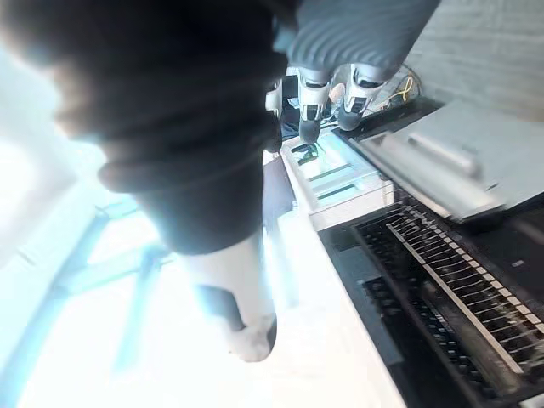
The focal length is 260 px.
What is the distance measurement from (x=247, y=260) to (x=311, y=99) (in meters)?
0.116

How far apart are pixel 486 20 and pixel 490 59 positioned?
0.114 meters

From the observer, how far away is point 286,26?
60 mm

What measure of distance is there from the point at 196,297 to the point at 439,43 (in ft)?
4.287

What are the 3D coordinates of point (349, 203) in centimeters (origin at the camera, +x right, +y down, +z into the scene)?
(31.1, -3.7, 93.4)

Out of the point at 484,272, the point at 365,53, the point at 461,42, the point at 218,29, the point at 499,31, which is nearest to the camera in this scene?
the point at 218,29

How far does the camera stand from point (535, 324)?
471 millimetres

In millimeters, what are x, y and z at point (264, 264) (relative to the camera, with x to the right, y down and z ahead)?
(0, 14, 72)

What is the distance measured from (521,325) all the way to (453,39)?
0.941 m

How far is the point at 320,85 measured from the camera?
13.1 cm

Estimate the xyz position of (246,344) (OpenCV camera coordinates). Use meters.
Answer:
(-0.005, 0.035, 0.069)

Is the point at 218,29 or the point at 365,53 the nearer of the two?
the point at 218,29

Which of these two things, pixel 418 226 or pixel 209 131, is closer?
pixel 209 131

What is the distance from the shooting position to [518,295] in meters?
0.518

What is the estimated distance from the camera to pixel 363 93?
0.129 metres

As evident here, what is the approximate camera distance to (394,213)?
822 millimetres

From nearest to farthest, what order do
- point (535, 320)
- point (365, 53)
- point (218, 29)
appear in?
point (218, 29) < point (365, 53) < point (535, 320)

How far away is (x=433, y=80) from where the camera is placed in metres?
1.081

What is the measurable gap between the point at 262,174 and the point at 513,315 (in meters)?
0.690

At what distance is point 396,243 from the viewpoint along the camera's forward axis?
735mm

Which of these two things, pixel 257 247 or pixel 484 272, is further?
pixel 484 272

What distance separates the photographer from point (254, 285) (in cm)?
6.8
